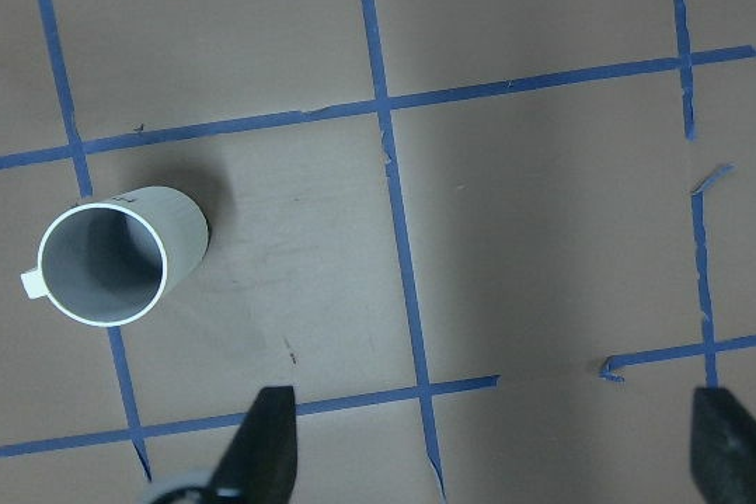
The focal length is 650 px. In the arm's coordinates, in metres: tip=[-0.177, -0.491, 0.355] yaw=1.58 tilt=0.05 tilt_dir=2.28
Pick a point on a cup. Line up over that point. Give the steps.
Cup: pixel (112, 254)
Where the gripper would land: (440, 205)
Offset right in the picture: about -0.256 m
Offset up in the picture: about -0.031 m
Picture right, in the arm's axes = (cos(yaw), sin(yaw)) = (cos(1.58), sin(1.58)) = (-0.009, 1.000)
Picture up, in the arm's axes = (-sin(yaw), cos(yaw)) = (-1.000, -0.009)
Move = offset right * picture right + offset up * picture up = -0.256 * (-0.009, 1.000) + (-0.031) * (-1.000, -0.009) = (0.033, -0.256) m
New position = tip + move = (-0.177, -0.491) + (0.033, -0.256) = (-0.144, -0.747) m
Distance to move = sqrt(0.033^2 + (-0.256)^2) = 0.258 m
Already lined up (within 0.02 m)? 0.258 >= 0.02, so no
